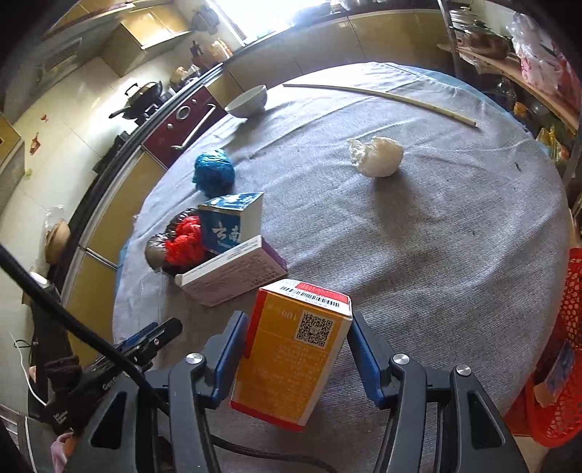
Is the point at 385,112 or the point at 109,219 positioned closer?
the point at 385,112

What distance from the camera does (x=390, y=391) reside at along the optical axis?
66 millimetres

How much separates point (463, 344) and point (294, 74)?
5.155ft

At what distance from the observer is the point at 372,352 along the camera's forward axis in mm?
83

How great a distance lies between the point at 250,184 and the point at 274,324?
258 mm

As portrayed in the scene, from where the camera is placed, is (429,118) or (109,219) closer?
(429,118)

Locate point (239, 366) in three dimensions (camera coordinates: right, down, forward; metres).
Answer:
(-0.029, 0.058, 0.106)

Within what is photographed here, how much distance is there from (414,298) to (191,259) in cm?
24.1

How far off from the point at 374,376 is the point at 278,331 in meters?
0.050

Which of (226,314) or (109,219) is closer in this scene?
(226,314)

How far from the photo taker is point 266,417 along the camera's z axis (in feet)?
0.333

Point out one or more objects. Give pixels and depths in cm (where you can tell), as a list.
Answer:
- red mesh basket (560, 360)
- white paper wad (378, 156): 18.5 cm
- orange carton (291, 360): 10.2 cm
- long thin stick (399, 98): 26.7 cm

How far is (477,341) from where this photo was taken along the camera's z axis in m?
0.110

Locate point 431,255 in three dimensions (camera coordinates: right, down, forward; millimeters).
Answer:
(111, -1, 156)

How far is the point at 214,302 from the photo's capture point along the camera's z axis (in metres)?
0.232

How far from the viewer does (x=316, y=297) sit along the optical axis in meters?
0.115

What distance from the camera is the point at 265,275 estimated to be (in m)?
0.208

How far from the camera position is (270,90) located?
556 mm
